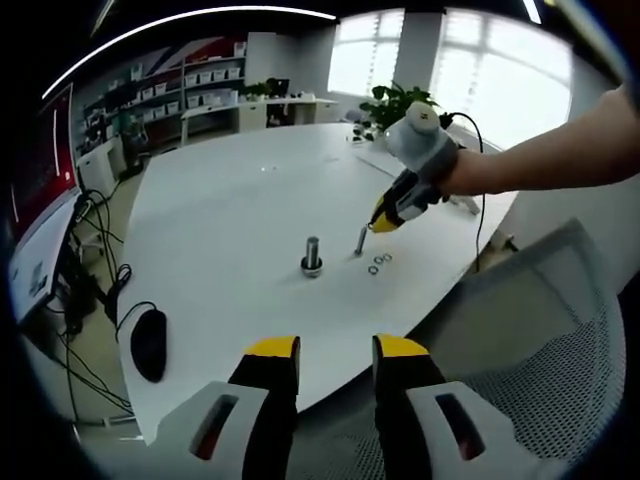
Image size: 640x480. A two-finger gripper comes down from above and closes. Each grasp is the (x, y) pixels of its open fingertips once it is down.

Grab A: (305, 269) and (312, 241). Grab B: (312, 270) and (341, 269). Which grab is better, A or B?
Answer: A

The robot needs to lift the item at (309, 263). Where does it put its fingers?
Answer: [[297, 257], [326, 254]]

